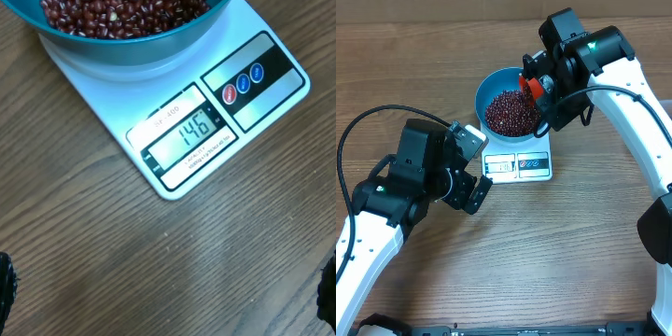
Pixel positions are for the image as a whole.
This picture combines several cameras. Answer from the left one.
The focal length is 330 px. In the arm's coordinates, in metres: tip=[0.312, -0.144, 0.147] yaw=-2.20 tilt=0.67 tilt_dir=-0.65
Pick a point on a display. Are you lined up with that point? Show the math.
Display: pixel (193, 133)
Spot straight below the gripper: (169, 246)
Error right in the picture ≈ 0.017 m
Error up in the picture ≈ 0.083 m
Picture right, in the arm's axes = (cos(yaw), sin(yaw)) = (cos(-2.20), sin(-2.20)) = (-0.589, -0.808)
Picture up, in the arm's axes = (-sin(yaw), cos(yaw)) = (0.808, -0.589)
Move = error right · picture right + error up · picture up = 0.017 · (-0.589, -0.808) + 0.083 · (0.808, -0.589) = (0.057, -0.063) m
Goal = tip + move = (0.312, -0.144) + (0.057, -0.063) = (0.369, -0.207) m
Distance to move = √(0.057² + (-0.063)²) = 0.085 m
Lined up (within 0.02 m)? 0.085 ≥ 0.02, so no
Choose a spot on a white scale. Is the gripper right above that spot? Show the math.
White scale: pixel (251, 37)
Spot straight below the gripper: (169, 246)
Error right in the picture ≈ 0.064 m
Error up in the picture ≈ 0.162 m
Picture right, in the arm's axes = (cos(yaw), sin(yaw)) = (cos(-2.20), sin(-2.20)) = (-0.589, -0.808)
Picture up, in the arm's axes = (-sin(yaw), cos(yaw)) = (0.808, -0.589)
Move = error right · picture right + error up · picture up = 0.064 · (-0.589, -0.808) + 0.162 · (0.808, -0.589) = (0.093, -0.147) m
Goal = tip + move = (0.312, -0.144) + (0.093, -0.147) = (0.405, -0.291) m
Distance to move = √(0.093² + (-0.147)²) = 0.174 m
Lined up (within 0.02 m)? 0.174 ≥ 0.02, so no
